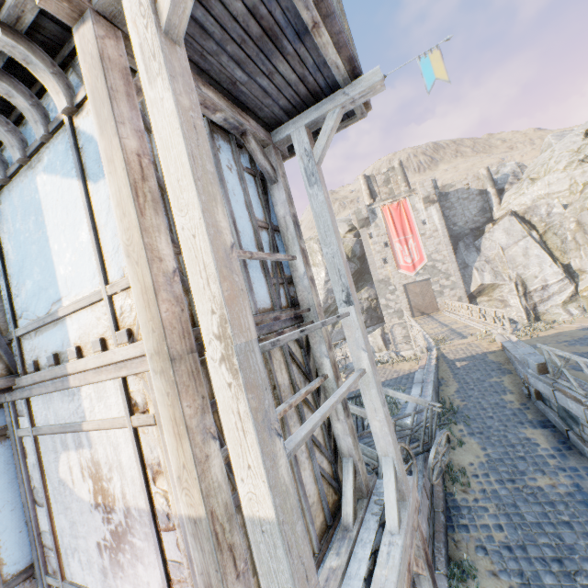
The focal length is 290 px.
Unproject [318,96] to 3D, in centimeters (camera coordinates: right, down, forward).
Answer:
(35, -287, 428)

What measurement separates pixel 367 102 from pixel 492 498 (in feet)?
30.8

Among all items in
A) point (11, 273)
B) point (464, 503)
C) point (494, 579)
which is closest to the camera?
point (11, 273)

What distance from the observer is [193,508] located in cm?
211

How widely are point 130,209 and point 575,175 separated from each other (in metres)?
39.1

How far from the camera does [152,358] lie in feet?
7.26

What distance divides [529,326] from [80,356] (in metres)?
19.4

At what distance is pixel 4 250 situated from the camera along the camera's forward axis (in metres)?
3.68

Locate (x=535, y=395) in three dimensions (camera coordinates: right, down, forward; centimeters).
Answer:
(791, 333, 965)

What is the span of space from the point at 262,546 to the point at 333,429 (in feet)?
9.43

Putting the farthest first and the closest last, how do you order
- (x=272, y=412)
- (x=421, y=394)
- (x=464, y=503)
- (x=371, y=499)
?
(x=421, y=394)
(x=464, y=503)
(x=371, y=499)
(x=272, y=412)

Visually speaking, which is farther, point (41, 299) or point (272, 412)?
point (41, 299)

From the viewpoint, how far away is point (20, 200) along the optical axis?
341cm

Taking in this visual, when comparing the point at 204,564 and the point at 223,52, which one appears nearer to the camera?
the point at 204,564

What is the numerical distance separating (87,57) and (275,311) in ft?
10.2

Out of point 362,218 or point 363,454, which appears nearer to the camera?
point 363,454

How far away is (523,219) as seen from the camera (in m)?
31.1

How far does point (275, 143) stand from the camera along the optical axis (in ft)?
15.6

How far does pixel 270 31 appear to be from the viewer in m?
3.12

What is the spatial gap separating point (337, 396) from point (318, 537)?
2.01m

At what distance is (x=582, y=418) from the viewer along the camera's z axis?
7.23 m

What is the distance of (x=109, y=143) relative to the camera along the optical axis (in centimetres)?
229

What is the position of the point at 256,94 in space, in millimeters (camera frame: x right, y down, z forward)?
(-497, -2667, 3924)
